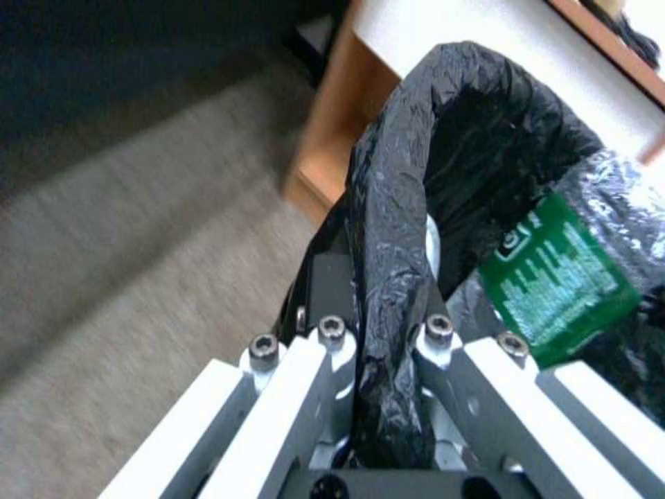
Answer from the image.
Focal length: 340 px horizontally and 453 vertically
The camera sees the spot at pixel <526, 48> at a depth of 44.4 cm.
